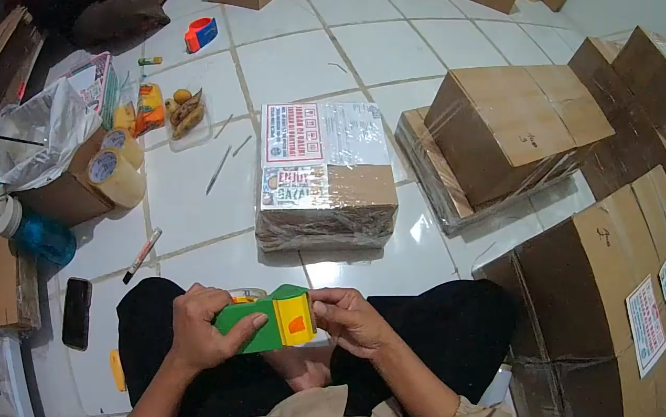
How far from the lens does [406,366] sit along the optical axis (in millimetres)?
360

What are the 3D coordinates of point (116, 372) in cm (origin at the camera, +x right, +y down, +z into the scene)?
(-45.9, 34.4, 50.5)

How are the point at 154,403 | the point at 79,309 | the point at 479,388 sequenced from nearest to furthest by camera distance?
1. the point at 154,403
2. the point at 479,388
3. the point at 79,309

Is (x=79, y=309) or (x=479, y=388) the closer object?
(x=479, y=388)

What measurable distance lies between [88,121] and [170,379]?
593mm

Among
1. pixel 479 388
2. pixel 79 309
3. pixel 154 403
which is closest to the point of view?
pixel 154 403

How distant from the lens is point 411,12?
1062mm

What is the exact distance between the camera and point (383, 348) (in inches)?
14.28

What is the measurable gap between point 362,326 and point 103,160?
0.641 m

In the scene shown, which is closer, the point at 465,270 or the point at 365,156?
the point at 365,156

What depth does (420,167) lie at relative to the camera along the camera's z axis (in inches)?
27.90

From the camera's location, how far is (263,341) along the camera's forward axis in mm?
327

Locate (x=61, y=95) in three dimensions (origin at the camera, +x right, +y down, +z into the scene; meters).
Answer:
(-0.545, -0.242, 0.454)

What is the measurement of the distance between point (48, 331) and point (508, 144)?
3.519 feet

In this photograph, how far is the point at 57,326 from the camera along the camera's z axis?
0.518m

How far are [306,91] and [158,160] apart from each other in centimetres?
93.6

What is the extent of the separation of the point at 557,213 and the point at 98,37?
1.616 m

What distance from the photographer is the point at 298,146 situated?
21.17 inches

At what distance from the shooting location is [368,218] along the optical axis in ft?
1.778

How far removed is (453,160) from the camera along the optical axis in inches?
24.69

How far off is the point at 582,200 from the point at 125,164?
1219 mm

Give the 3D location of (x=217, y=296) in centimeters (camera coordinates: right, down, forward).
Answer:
(-12.2, 9.3, 31.8)

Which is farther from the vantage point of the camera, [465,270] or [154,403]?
[465,270]
